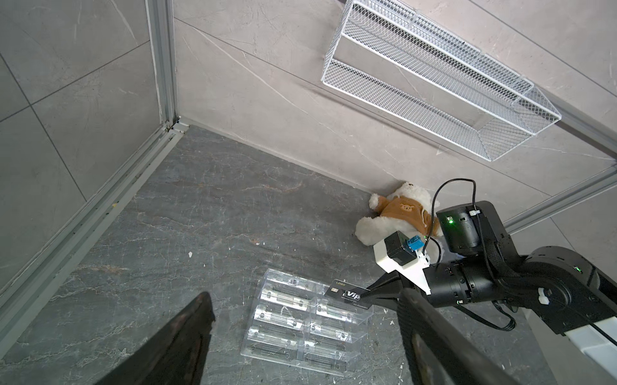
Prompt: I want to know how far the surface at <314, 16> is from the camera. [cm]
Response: Estimated at 44.2 cm.

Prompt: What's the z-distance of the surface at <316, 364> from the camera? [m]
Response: Approximately 0.387 m.

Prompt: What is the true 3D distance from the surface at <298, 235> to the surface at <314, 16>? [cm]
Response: About 44.7 cm, straight-line.

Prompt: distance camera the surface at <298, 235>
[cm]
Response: Somewhere near 52.7 cm.

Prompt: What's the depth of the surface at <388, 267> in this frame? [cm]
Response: It's 29.4 cm away.

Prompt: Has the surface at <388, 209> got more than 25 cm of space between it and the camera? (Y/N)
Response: Y.

